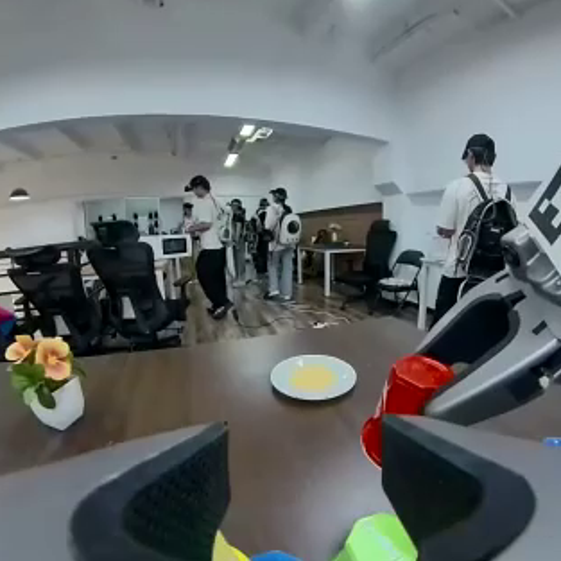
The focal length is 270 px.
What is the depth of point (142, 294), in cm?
166.5
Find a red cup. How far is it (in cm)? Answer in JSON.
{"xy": [413, 380], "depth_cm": 16.7}
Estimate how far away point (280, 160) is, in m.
5.047
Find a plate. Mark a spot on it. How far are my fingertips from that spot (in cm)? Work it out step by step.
Where the fingertips would meet: at (318, 409), depth ≈ 11.0 cm
Plate: at (314, 379), depth ≈ 47.7 cm
Forward = object depth - fingertip depth = 47.7 - 11.0 = 36.7 cm
Right of the fingertips ≈ 1.9 cm
Down from the fingertips ≈ 11.9 cm
Distance = sqrt(forward^2 + right^2 + down^2) = sqrt(36.7^2 + 1.9^2 + 11.9^2) = 38.6 cm
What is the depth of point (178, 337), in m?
2.230
